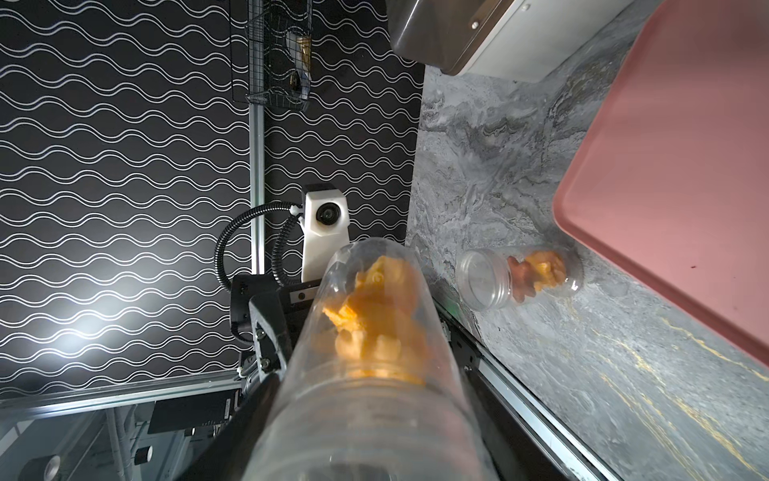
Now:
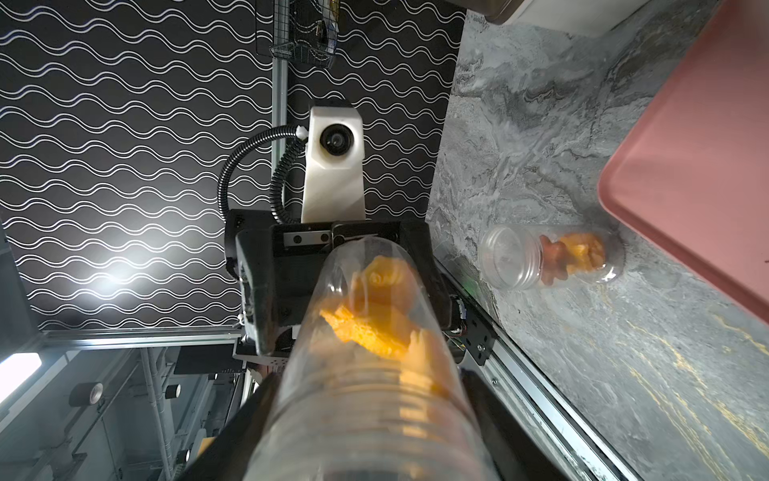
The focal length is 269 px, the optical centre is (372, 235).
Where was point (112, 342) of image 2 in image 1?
[76, 405]
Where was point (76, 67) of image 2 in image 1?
[47, 121]
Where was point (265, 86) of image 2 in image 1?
[242, 129]
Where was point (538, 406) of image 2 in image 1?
[525, 421]
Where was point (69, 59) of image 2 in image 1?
[39, 114]
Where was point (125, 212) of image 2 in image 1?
[95, 262]
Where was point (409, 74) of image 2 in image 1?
[379, 113]
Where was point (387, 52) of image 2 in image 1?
[358, 94]
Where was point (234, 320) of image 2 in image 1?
[216, 366]
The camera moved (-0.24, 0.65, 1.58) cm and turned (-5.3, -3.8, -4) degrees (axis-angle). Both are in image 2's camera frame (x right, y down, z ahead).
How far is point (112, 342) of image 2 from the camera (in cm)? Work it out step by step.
Same point in image 1: (76, 405)
Lens distortion: small, but non-square pixels can throw off triangulation
Depth by eye ≈ 67.2 cm
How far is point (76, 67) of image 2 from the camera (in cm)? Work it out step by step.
Same point in image 1: (47, 121)
Lens distortion: small, but non-square pixels can throw off triangulation
Depth by eye ≈ 50.7 cm
